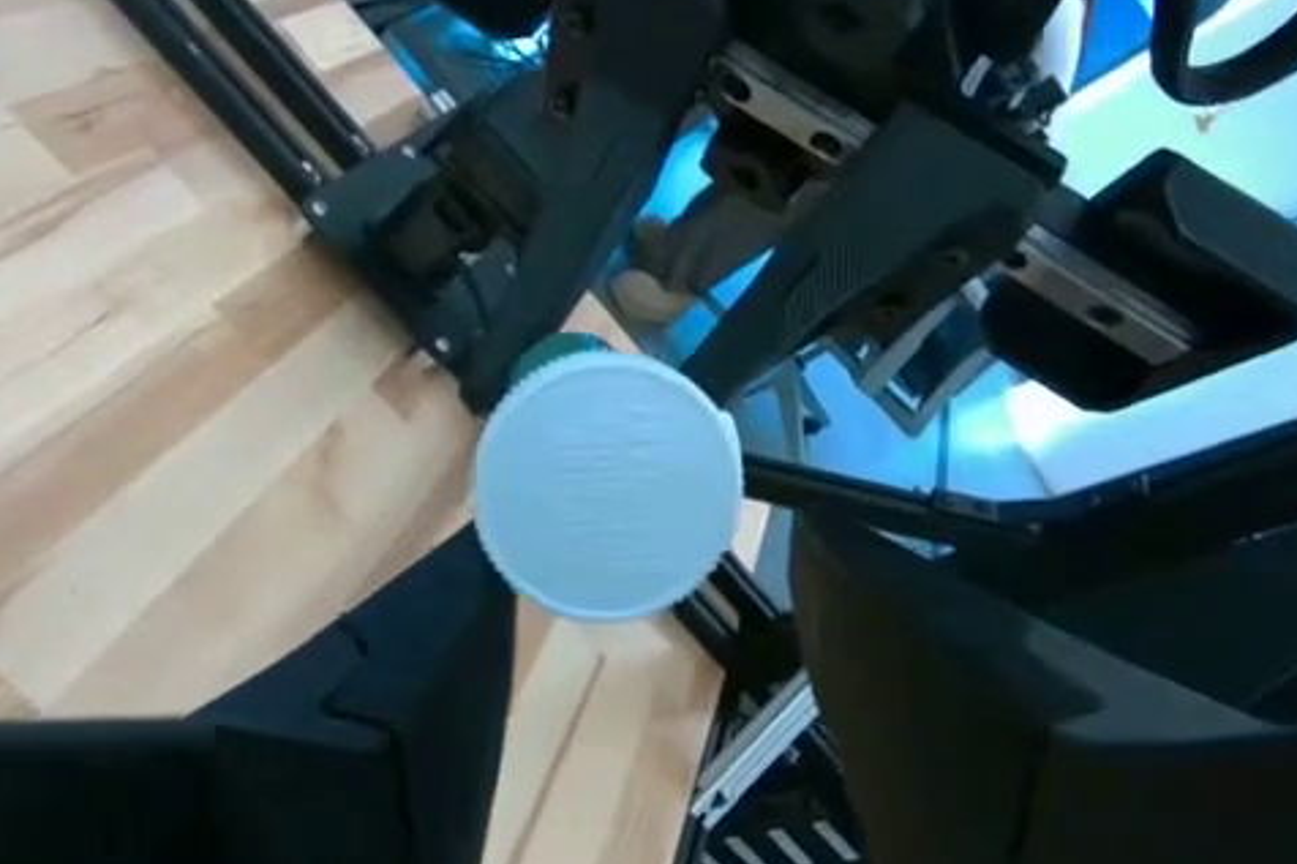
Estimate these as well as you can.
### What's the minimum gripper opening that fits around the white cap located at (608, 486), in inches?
1.0 inches.

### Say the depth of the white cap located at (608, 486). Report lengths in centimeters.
8.4 centimeters.

